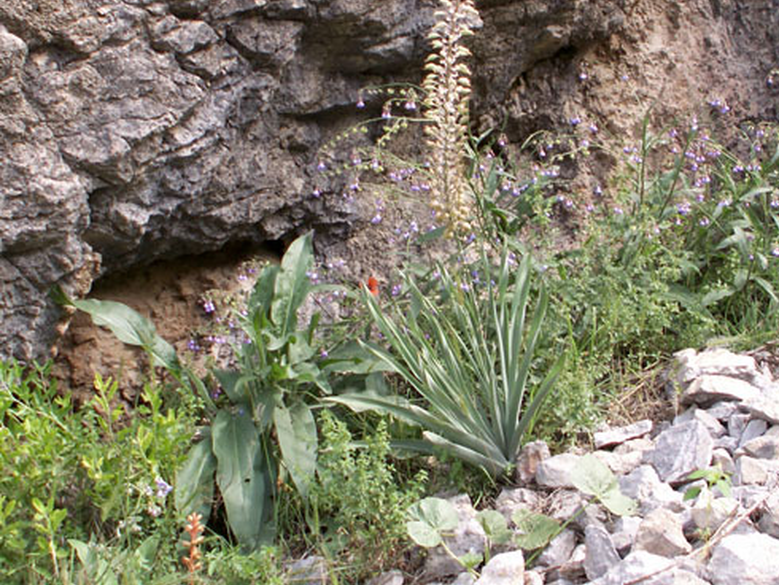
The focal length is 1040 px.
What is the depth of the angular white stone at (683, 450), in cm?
297.7
